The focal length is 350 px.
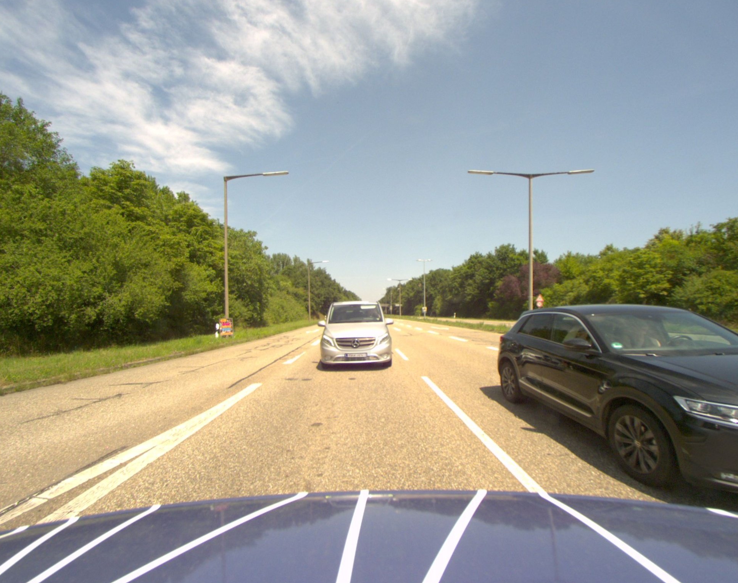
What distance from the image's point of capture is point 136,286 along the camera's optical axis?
49.6ft

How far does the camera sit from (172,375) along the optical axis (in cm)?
937

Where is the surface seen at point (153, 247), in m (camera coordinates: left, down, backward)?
(10.89, -2.16, -17.66)

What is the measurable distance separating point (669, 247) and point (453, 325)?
19.1 meters

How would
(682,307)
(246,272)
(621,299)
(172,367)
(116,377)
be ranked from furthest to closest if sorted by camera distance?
(246,272) > (621,299) > (682,307) > (172,367) > (116,377)

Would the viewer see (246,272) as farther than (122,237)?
Yes

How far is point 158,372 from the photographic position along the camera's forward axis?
32.4 ft

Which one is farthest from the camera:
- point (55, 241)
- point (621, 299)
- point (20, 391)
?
point (621, 299)

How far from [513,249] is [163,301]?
58292mm

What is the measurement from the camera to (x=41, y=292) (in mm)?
11604

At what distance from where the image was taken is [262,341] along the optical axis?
1989 cm

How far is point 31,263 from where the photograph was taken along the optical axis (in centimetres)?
1269

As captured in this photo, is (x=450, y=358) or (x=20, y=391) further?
(x=450, y=358)

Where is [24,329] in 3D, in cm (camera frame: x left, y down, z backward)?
(1394, 157, -1383)

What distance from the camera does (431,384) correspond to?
7417mm

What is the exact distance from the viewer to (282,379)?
8444mm

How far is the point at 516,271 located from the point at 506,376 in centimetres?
5169

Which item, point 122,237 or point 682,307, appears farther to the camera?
point 682,307

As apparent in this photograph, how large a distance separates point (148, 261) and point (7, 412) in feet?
38.4

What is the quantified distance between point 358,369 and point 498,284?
55012 mm

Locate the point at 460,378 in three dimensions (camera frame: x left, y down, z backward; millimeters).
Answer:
(-2138, 2060, -8058)

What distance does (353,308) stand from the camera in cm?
1026

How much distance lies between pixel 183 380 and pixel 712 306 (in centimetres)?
3282
